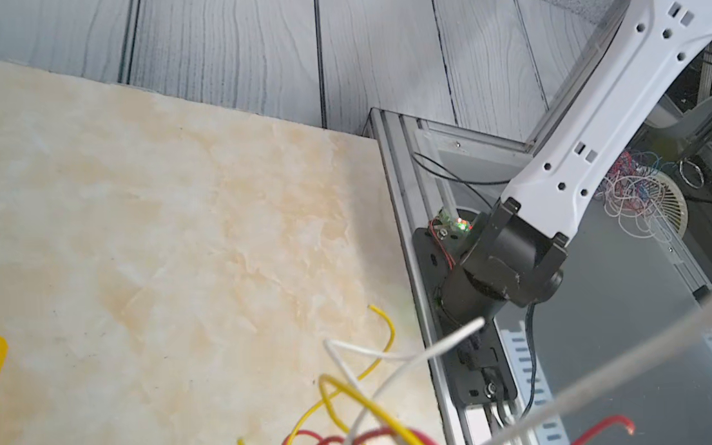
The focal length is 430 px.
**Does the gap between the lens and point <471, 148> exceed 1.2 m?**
no

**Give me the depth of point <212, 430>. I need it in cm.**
Looks like 32.5 cm.

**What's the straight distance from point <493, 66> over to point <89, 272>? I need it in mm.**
The distance is about 548 mm.

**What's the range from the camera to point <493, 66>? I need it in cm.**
The depth is 63.0 cm.

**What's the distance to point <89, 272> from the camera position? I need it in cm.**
The camera is 37.3 cm from point <89, 272>.

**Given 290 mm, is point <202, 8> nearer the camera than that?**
no

